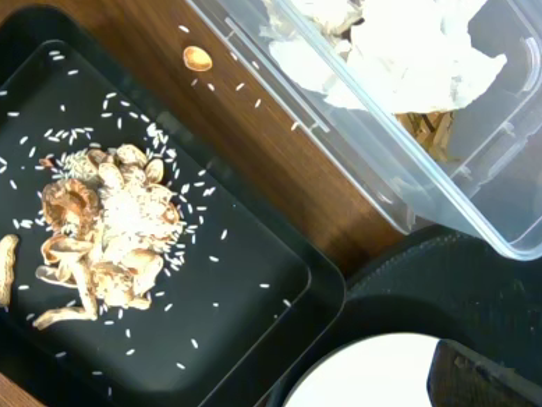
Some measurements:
> Tell me how far into the scene point (x=463, y=81) sits, measured from the camera. Give it in m.
That's 0.325 m.
> Tell me how far into the scene point (x=277, y=227) sits, measured from the camera. Give it in m.
That's 0.319 m.
> Tell me how far into the scene point (x=422, y=21) sits, measured from the camera. Give it in m.
That's 0.293 m.
